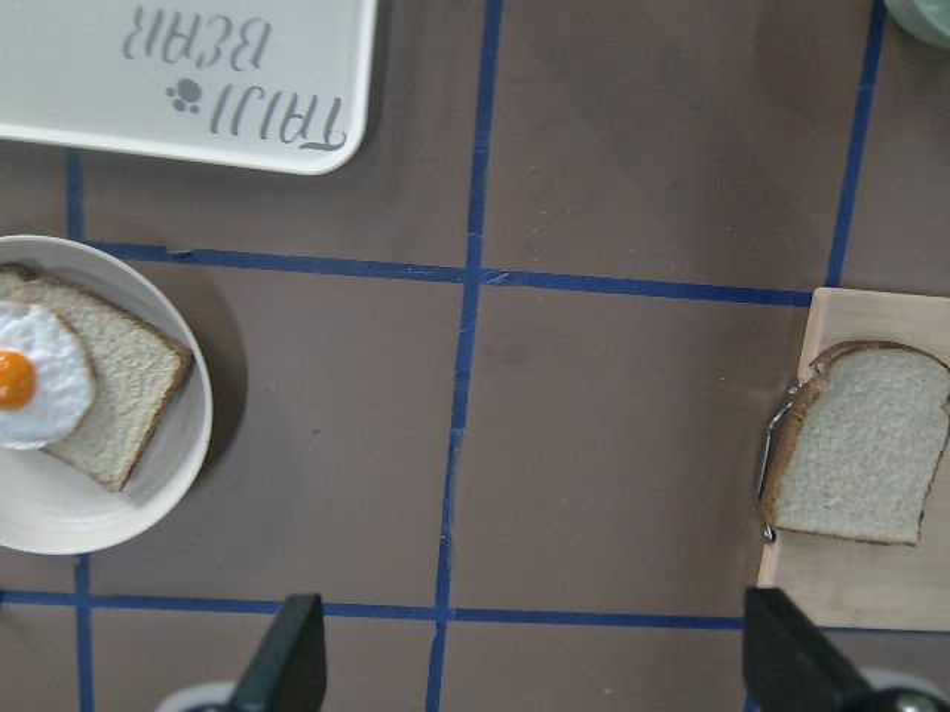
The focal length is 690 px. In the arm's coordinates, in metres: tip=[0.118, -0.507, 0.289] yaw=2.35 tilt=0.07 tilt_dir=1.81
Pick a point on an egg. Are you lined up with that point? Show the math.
Egg: pixel (48, 381)
Where the gripper would land: (468, 377)
Error right in the picture ≈ -0.251 m
Error up in the picture ≈ 0.010 m
Picture right, in the arm's axes = (cos(yaw), sin(yaw)) = (cos(2.35), sin(2.35)) = (-0.703, 0.711)
Picture up, in the arm's axes = (-sin(yaw), cos(yaw)) = (-0.711, -0.703)
Move = error right × picture right + error up × picture up = -0.251 × (-0.703, 0.711) + 0.010 × (-0.711, -0.703) = (0.169, -0.185) m
New position = tip + move = (0.118, -0.507) + (0.169, -0.185) = (0.287, -0.692) m
Distance to move = √(0.169² + (-0.185)²) = 0.251 m
Lined up (within 0.02 m)? 0.251 ≥ 0.02, so no
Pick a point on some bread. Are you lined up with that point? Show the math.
Bread: pixel (863, 436)
Where the gripper would land: (468, 377)
Error right in the picture ≈ 0.258 m
Error up in the picture ≈ -0.044 m
Picture right, in the arm's axes = (cos(yaw), sin(yaw)) = (cos(2.35), sin(2.35)) = (-0.703, 0.711)
Picture up, in the arm's axes = (-sin(yaw), cos(yaw)) = (-0.711, -0.703)
Move = error right × picture right + error up × picture up = 0.258 × (-0.703, 0.711) + (-0.044) × (-0.711, -0.703) = (-0.150, 0.214) m
New position = tip + move = (0.118, -0.507) + (-0.150, 0.214) = (-0.032, -0.293) m
Distance to move = √((-0.150)² + 0.214²) = 0.261 m
Lined up (within 0.02 m)? 0.261 ≥ 0.02, so no
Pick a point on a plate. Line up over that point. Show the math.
Plate: pixel (54, 511)
Where the gripper would land: (468, 377)
Error right in the picture ≈ -0.272 m
Error up in the picture ≈ -0.079 m
Picture right, in the arm's axes = (cos(yaw), sin(yaw)) = (cos(2.35), sin(2.35)) = (-0.703, 0.711)
Picture up, in the arm's axes = (-sin(yaw), cos(yaw)) = (-0.711, -0.703)
Move = error right × picture right + error up × picture up = -0.272 × (-0.703, 0.711) + (-0.079) × (-0.711, -0.703) = (0.247, -0.138) m
New position = tip + move = (0.118, -0.507) + (0.247, -0.138) = (0.365, -0.645) m
Distance to move = √(0.247² + (-0.138)²) = 0.283 m
Lined up before the move (within 0.02 m)? 0.283 ≥ 0.02, so no
